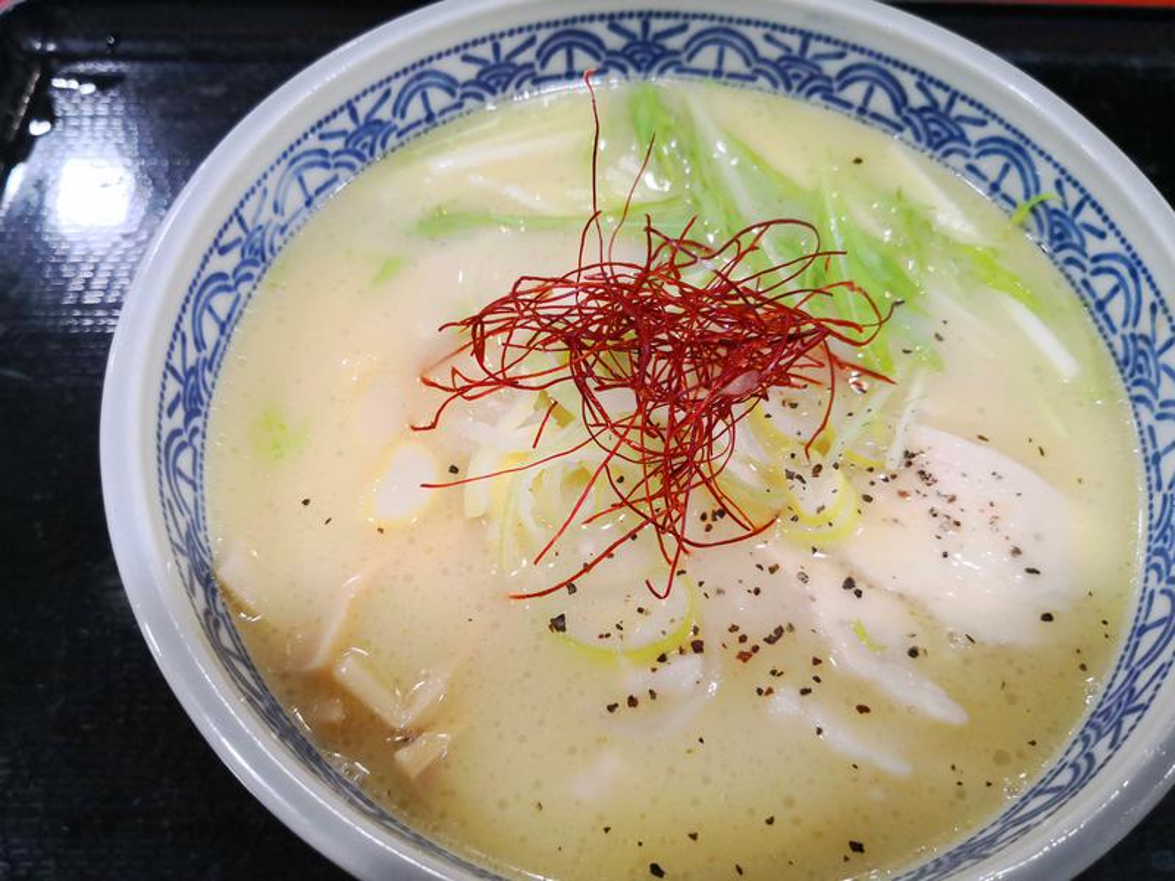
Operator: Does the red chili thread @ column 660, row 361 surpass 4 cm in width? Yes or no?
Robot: yes
